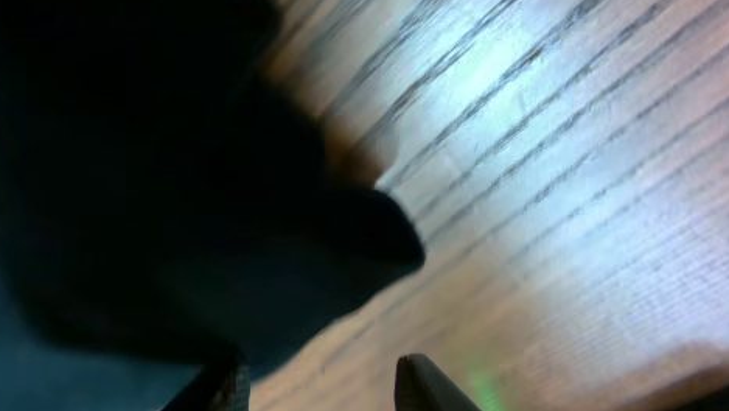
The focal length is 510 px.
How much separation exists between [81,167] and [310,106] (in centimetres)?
4.6

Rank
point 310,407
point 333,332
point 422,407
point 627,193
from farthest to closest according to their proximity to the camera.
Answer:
point 310,407 → point 333,332 → point 627,193 → point 422,407

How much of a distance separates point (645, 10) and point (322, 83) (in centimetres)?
5.9

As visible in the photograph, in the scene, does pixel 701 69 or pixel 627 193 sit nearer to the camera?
pixel 701 69

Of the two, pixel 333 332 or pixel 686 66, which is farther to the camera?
pixel 333 332

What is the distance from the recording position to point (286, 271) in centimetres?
12.0

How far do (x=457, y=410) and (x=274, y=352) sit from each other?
82mm

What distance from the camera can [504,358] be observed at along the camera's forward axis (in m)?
0.167

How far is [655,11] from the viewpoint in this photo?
0.093 m

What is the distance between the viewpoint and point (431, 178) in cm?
11.2

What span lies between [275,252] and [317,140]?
30mm

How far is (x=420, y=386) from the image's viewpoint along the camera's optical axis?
0.080 m

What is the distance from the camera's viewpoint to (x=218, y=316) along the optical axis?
4.95 inches

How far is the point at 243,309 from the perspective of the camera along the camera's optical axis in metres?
0.126

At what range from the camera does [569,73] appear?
0.099 meters

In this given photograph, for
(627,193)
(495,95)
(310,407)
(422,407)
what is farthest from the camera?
(310,407)

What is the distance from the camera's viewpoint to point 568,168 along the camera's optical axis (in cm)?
11.5

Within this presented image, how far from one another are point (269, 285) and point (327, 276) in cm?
1.4

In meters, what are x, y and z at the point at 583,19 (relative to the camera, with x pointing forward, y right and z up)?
(0.092, 0.039, 0.033)

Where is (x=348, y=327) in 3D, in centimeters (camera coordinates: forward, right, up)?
(14.4, -0.5, -3.5)

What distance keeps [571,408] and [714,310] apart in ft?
0.205

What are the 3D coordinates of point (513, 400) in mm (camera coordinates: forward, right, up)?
(187, 53, -70)
